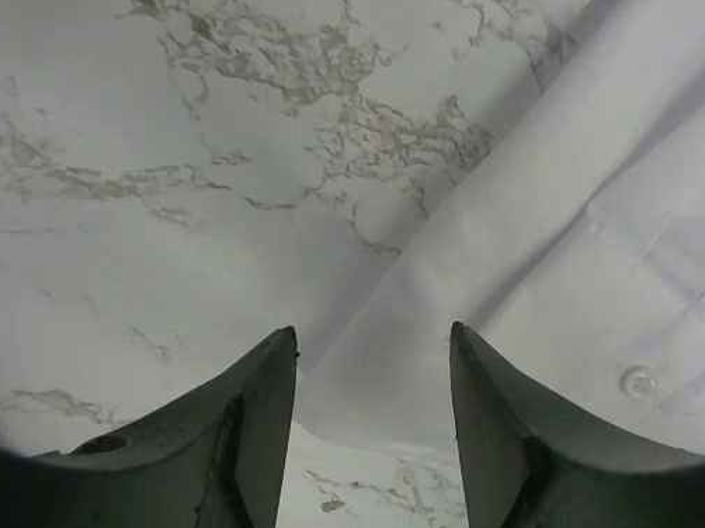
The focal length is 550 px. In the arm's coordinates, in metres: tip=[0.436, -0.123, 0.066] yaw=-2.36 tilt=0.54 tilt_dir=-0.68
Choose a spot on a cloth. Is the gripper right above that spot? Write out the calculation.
Cloth: at (636, 231)
Spot straight below the gripper: (378, 294)
Gap right in the picture ≈ 0.081 m
Gap up in the picture ≈ 0.021 m
Picture right, in the arm's axes = (cos(yaw), sin(yaw)) = (cos(-2.36), sin(-2.36)) = (-0.710, -0.704)
Picture up, in the arm's axes = (-sin(yaw), cos(yaw)) = (0.704, -0.710)
Move = gap right × picture right + gap up × picture up = 0.081 × (-0.710, -0.704) + 0.021 × (0.704, -0.710) = (-0.043, -0.072) m
Target = tip + move = (0.436, -0.123) + (-0.043, -0.072) = (0.393, -0.195) m
Distance to move = √((-0.043)² + (-0.072)²) = 0.084 m
Lined up (within 0.02 m)? 0.084 ≥ 0.02, so no
